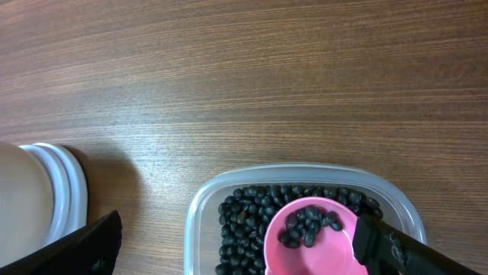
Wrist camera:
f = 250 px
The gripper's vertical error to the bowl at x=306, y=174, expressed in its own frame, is 22 mm down.
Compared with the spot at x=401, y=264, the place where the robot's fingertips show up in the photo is higher.
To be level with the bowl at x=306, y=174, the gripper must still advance 72 mm.
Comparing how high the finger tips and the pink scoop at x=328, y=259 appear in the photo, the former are higher.
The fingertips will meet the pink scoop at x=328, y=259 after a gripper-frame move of 68 mm to the right, 97 mm down and 65 mm forward.
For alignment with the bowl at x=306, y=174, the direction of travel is right.
